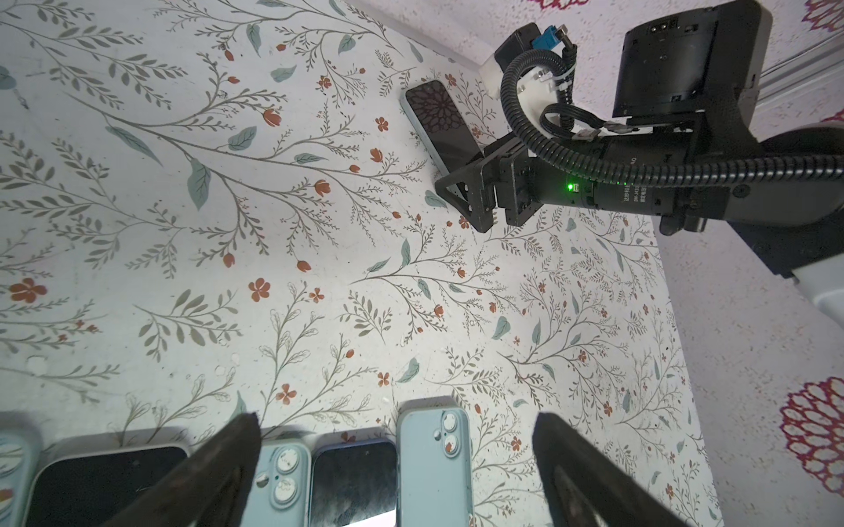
the phone case at <435, 443> from gripper fingertips: 0.22 metres
